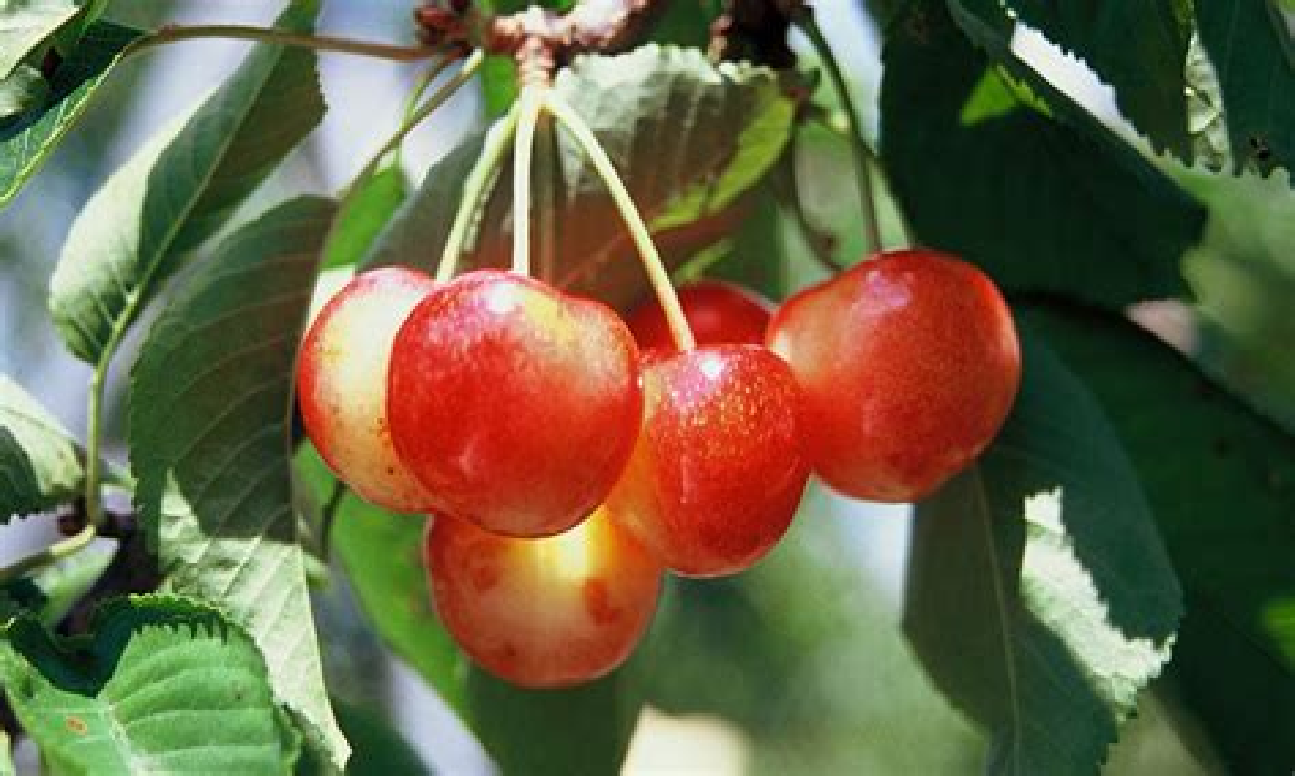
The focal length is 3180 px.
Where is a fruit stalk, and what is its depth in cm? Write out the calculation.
Location: (627, 217)
Edge pixels: (553, 94), (695, 345)
Apparent span = √((695 - 553)² + (345 - 94)²) = 288 px
Physical span ≈ 2.7 cm
Depth = focal length · physical span / apparent span = 3180 · 2.7 / 288 = 29.8 cm
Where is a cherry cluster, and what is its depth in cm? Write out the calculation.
Location: (637, 433)
Edge pixels: (342, 476), (1014, 372)
Apparent span = √((1014 - 342)² + (476 - 372)²) = 680 px
Physical span ≈ 6.3 cm
Depth = focal length · physical span / apparent span = 3180 · 6.3 / 680 = 29.5 cm
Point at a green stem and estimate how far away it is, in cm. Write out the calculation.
Location: (285, 42)
Edge pixels: (132, 45), (438, 53)
Apparent span = √((438 - 132)² + (53 - 45)²) = 306 px
Physical span ≈ 3.0 cm
Depth = focal length · physical span / apparent span = 3180 · 3.0 / 306 = 31.2 cm
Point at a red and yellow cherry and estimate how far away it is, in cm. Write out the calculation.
Location: (514, 403)
Edge pixels: (441, 288), (586, 515)
Apparent span = √((586 - 441)² + (515 - 288)²) = 269 px
Physical span ≈ 2.4 cm
Depth = focal length · physical span / apparent span = 3180 · 2.4 / 269 = 28.4 cm
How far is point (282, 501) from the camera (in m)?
0.322
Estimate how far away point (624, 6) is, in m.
0.341
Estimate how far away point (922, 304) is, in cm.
30.7
